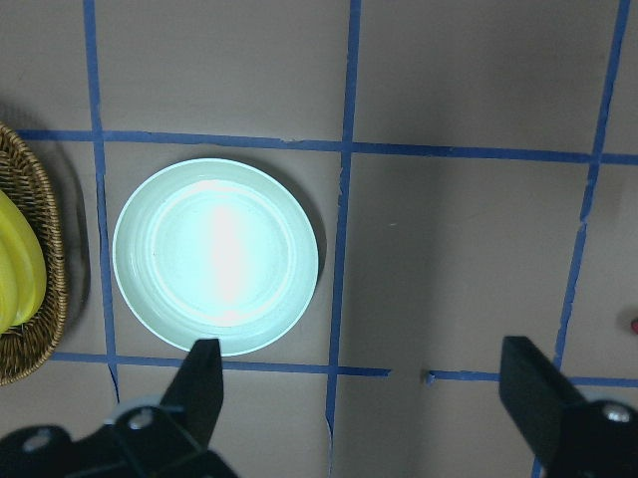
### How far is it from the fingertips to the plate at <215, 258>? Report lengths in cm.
Approximately 33.1 cm

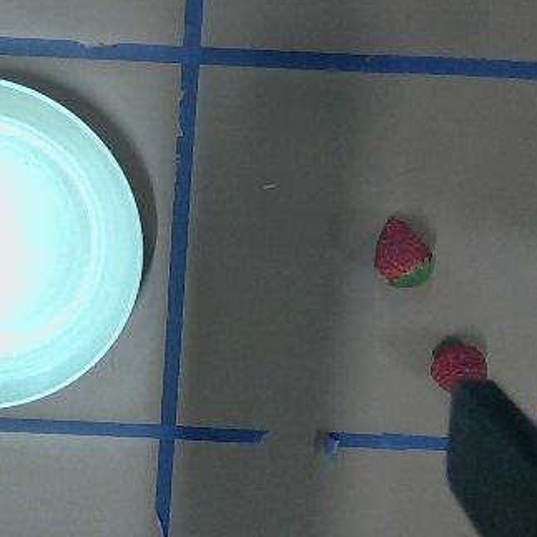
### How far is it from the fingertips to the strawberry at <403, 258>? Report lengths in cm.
Approximately 30.5 cm

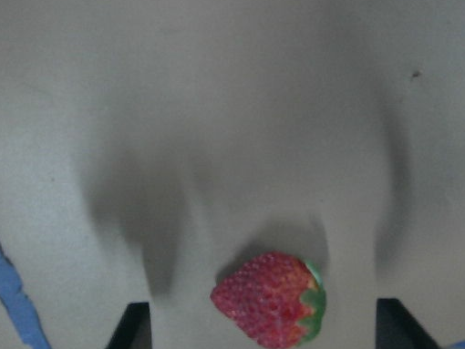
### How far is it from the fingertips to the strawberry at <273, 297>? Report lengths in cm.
Approximately 2.8 cm

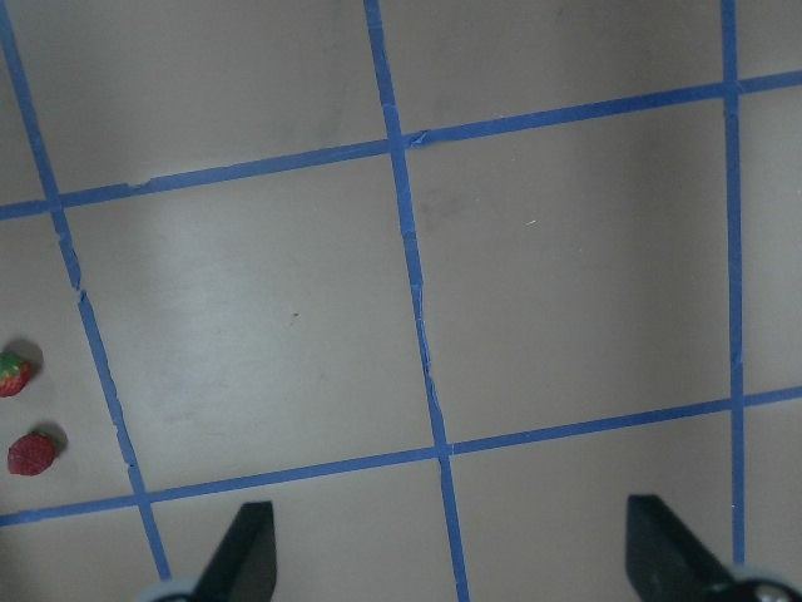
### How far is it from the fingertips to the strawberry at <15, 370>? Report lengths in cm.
Approximately 39.2 cm

